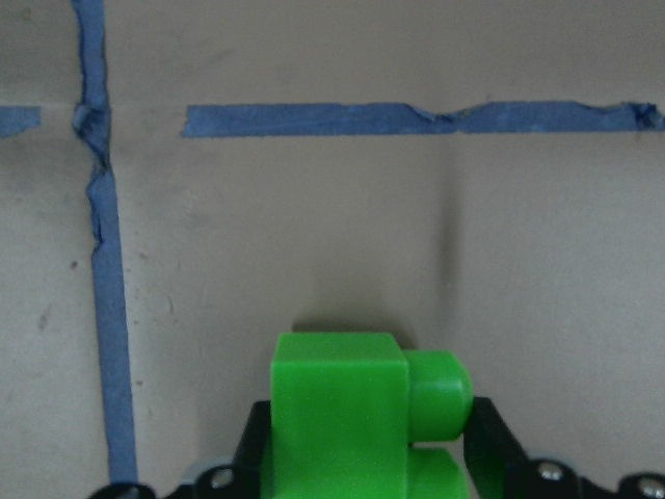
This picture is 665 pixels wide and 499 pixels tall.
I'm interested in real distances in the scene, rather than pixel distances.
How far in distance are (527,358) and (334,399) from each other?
0.256 ft

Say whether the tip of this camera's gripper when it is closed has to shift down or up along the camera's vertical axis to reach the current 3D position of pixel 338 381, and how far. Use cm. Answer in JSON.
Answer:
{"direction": "up", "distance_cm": 2.2}

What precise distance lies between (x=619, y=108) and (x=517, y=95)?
0.035 metres

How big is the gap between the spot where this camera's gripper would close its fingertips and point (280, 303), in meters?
0.050

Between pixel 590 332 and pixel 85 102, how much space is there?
0.612ft

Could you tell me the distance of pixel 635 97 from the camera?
159mm

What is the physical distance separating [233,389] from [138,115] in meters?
0.097

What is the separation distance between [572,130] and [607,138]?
1.2cm

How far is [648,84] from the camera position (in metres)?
0.158

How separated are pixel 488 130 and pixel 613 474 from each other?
13.5cm

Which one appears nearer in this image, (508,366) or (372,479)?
(372,479)

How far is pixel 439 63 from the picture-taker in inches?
6.12

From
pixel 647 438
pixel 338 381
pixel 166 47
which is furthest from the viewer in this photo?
pixel 647 438

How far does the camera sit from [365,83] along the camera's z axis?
6.13 inches

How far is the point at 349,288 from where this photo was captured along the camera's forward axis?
0.541 feet

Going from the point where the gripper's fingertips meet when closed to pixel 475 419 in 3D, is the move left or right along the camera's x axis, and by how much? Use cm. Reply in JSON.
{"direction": "right", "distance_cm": 2.9}

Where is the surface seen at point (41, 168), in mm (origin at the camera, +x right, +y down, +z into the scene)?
(-96, -26, 157)

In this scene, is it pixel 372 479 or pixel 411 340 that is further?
pixel 411 340

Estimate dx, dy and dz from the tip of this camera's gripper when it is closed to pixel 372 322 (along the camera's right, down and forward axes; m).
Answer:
(0.001, -0.032, 0.007)

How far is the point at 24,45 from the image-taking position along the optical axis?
151 mm

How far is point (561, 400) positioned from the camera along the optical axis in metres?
0.173

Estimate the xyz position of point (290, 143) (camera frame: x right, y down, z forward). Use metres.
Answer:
(-0.014, -0.034, 0.158)

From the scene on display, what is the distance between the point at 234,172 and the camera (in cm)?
15.9

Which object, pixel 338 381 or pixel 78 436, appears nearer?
pixel 338 381

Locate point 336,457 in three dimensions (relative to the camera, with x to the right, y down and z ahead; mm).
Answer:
(0, 58, 134)

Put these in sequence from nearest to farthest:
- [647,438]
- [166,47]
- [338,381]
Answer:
1. [338,381]
2. [166,47]
3. [647,438]

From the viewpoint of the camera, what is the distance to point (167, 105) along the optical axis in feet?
0.509
